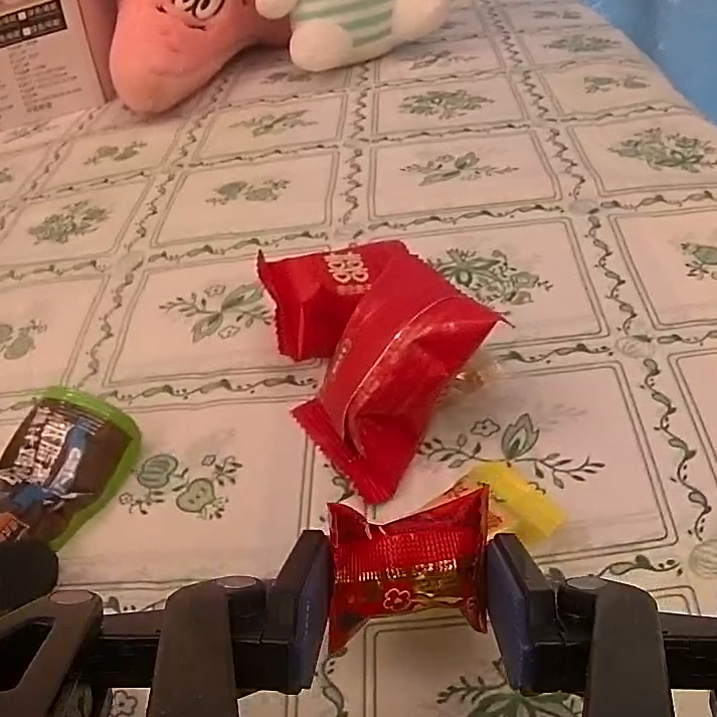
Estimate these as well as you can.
> Would you say the red snack packet near (x=412, y=331) is wider than 0.6 inches?
Yes.
> Which has more distance from the camera: the red candy near (x=418, y=562) or the red snack packet near (x=412, y=331)? Tell me briefly.
That would be the red snack packet.
> Work out how far the red candy near (x=418, y=562) is from the red snack packet near (x=412, y=331). Report lengths in inches. No need to be exact. Tell me briefly.
About 3 inches.
